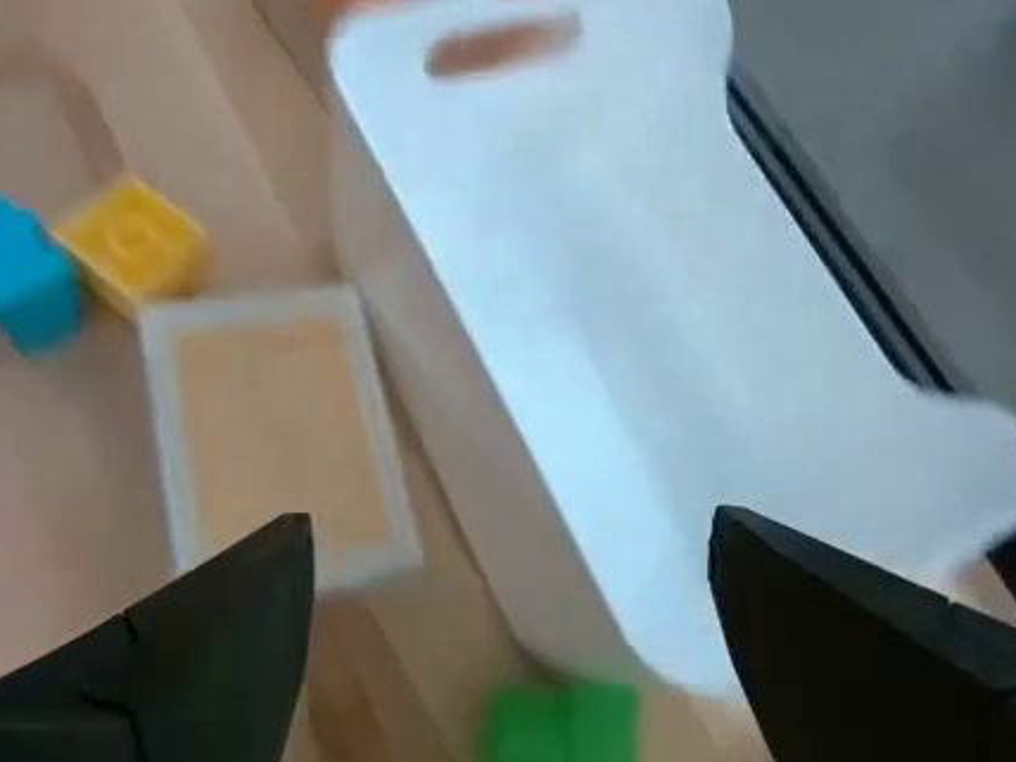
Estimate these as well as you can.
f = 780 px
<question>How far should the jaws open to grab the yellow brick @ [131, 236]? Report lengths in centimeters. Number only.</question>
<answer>3.5</answer>
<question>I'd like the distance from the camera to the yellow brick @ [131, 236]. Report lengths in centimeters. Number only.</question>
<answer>23.2</answer>
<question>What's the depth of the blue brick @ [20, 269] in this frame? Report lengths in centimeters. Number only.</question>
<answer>21.0</answer>
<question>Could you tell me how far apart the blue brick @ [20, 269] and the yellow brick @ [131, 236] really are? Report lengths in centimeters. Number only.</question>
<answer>3.4</answer>
